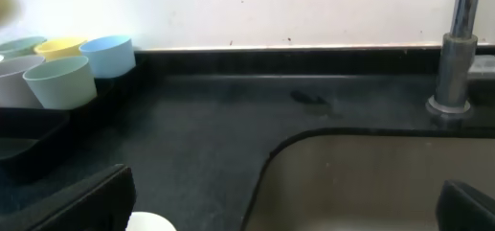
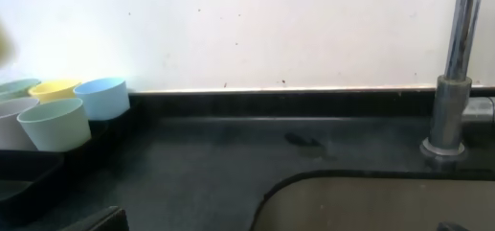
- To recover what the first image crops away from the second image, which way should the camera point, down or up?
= up
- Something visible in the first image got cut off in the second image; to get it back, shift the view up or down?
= down
